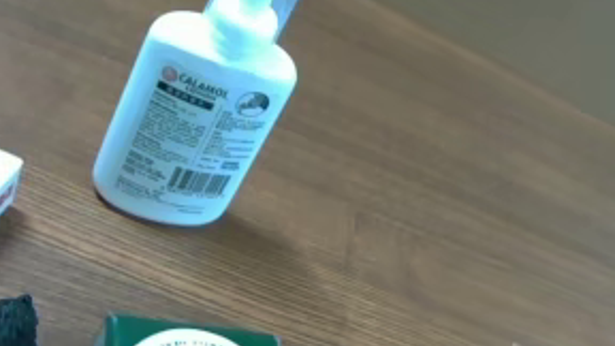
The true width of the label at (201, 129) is 49mm.
